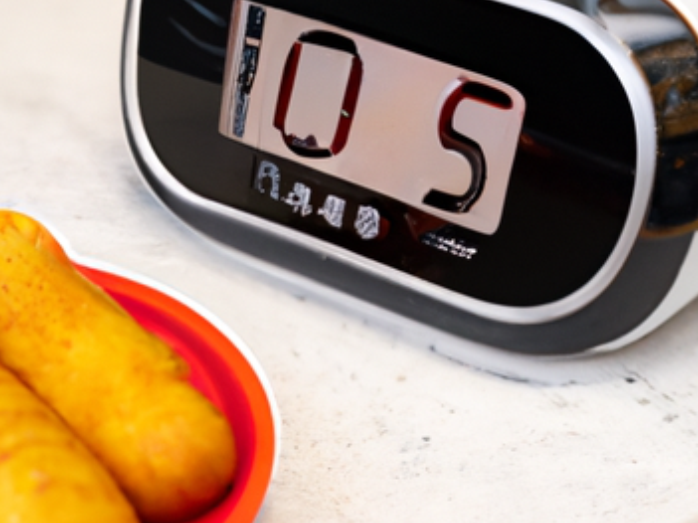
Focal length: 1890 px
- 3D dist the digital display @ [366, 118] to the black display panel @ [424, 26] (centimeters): 3.0
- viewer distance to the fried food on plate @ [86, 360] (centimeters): 45.1
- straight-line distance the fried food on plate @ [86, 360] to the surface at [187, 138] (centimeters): 10.7
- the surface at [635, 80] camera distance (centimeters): 47.2
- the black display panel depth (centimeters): 49.6
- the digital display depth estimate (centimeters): 50.7
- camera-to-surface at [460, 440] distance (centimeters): 48.9
